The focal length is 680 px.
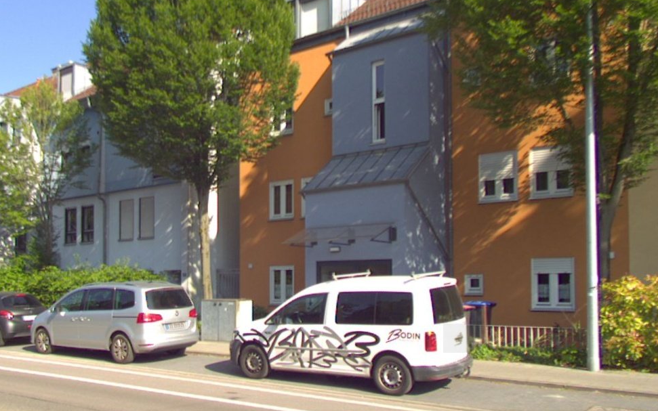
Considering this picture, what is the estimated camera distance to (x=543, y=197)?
1818cm

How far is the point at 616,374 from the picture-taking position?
12938mm

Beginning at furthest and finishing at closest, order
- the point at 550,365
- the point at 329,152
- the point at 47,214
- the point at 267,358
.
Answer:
the point at 47,214 > the point at 329,152 > the point at 550,365 > the point at 267,358

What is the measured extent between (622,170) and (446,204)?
5439 millimetres

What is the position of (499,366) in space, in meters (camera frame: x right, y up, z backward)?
(3.25, -3.07, -13.89)

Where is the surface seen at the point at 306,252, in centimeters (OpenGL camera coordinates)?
(-62, -122, -1831)

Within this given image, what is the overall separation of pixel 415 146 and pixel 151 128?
7032 mm

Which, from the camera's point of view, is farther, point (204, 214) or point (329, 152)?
point (204, 214)

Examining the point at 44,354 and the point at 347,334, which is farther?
the point at 44,354

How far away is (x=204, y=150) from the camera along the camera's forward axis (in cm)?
1821

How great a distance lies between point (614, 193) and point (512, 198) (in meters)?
3.71

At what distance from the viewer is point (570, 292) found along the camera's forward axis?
58.0ft

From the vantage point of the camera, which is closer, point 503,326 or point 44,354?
point 44,354

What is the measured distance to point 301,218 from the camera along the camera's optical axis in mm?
21709

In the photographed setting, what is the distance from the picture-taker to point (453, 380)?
10606 mm

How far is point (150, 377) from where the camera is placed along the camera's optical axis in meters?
13.2

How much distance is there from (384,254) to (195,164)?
6.15 m

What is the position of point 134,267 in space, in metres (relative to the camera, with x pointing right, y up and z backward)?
(-7.23, -2.19, -24.42)

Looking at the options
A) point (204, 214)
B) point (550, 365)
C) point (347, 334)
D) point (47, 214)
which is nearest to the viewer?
point (347, 334)

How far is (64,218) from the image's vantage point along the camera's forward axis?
2699cm

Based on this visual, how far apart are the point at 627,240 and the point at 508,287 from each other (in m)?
2.77

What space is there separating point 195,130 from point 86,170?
6799 mm

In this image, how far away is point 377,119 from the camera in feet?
65.1
